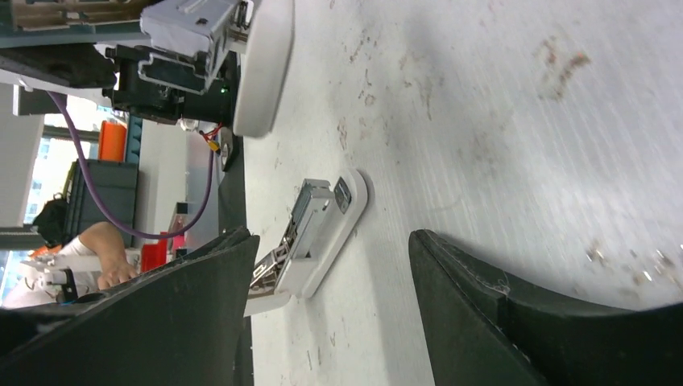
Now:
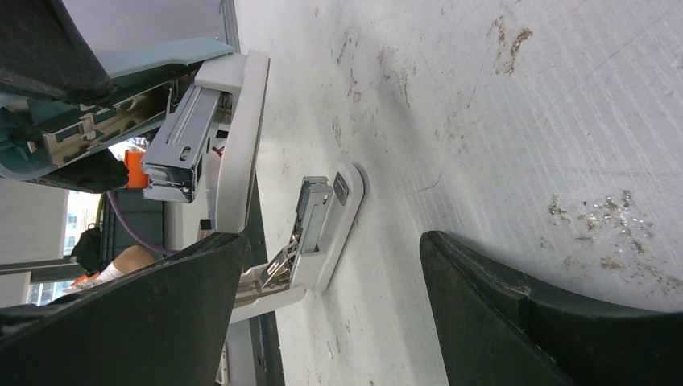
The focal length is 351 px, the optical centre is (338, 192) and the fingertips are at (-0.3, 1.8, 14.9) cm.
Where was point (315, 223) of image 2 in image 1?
[311, 229]
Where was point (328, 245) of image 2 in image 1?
[320, 252]
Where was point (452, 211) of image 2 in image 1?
[468, 237]
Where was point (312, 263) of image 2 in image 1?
[302, 269]
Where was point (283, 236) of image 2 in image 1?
[268, 233]
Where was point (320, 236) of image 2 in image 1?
[313, 242]
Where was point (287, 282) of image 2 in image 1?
[272, 286]
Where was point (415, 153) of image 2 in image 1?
[432, 169]
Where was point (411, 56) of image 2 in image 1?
[438, 65]
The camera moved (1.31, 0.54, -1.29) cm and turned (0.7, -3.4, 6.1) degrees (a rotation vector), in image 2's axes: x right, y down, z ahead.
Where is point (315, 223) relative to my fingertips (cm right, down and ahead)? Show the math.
Same point in image 1: (311, 229)
Lens distortion: small
With the camera's turn undone = (311, 229) rotated by (-0.7, 3.4, -6.1) degrees = (336, 235)
Shift in x = 336 − 315 = 21 px
Pixels from centre = 336 − 338 = -2 px
Depth = (focal length × move right − pixels from centre × move ahead) ÷ shift = (351 × 1.31 − (-2) × (-1.29)) ÷ 21 = (459.81 − 2.58) ÷ 21 = 457.23 ÷ 21 = 21.8 cm
Right of the camera = (x − centre x) × depth ÷ focal length = (315 − 338) × 21.8 ÷ 351 = -1.4 cm
Down from the camera = (y − centre y) × depth ÷ focal length = (223 − 192) × 21.8 ÷ 351 = 1.9 cm
Offset = (right, down, depth) − fingertips = (-1.4, 1.9, 21.8) − (-0.3, 1.8, 14.9) = (-1.1, 0.1, 6.9) cm
Between the fingers? no
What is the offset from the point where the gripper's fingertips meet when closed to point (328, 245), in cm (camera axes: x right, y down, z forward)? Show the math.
Same point in image 1: (320, 252)
Lens distortion: small
With the camera's turn undone = (320, 252) rotated by (-0.7, 3.4, -6.1) degrees = (348, 257)
Shift in x = 348 − 328 = 20 px
Pixels from centre = 348 − 338 = 10 px
Depth = (focal length × move right − pixels from centre × move ahead) ÷ shift = (351 × 1.31 − 10 × (-1.29)) ÷ 20 = (459.81 − (-12.9)) ÷ 20 = 472.71 ÷ 20 = 23.6 cm
Right of the camera = (x − centre x) × depth ÷ focal length = (328 − 338) × 23.6 ÷ 351 = -0.7 cm
Down from the camera = (y − centre y) × depth ÷ focal length = (245 − 192) × 23.6 ÷ 351 = 3.6 cm
Offset = (right, down, depth) − fingertips = (-0.7, 3.6, 23.6) − (-0.3, 1.8, 14.9) = (-0.4, 1.8, 8.7) cm
Between the fingers? no
